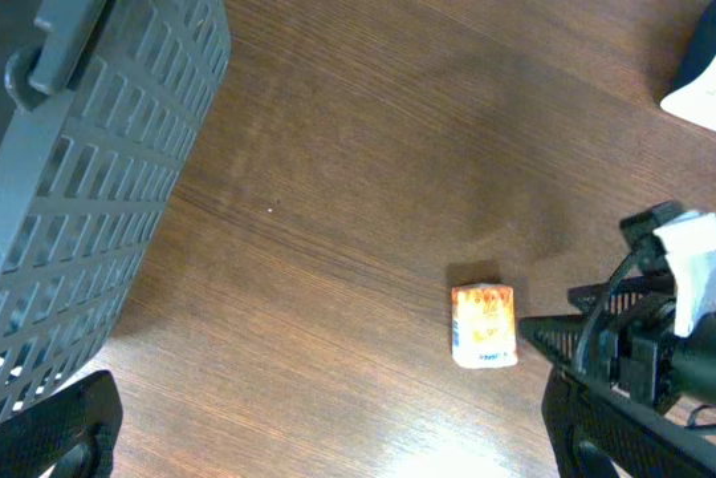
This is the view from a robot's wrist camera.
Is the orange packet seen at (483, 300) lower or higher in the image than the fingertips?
higher

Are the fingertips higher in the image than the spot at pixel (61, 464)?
yes

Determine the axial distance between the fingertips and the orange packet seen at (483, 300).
roughly 26.9 centimetres

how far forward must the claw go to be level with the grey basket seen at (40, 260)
roughly 11.4 centimetres

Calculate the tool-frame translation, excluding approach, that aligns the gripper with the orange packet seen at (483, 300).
13.9 centimetres to the right, then 15.7 centimetres down

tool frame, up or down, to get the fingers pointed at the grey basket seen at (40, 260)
down

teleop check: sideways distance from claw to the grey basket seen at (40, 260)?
14.5 centimetres to the left

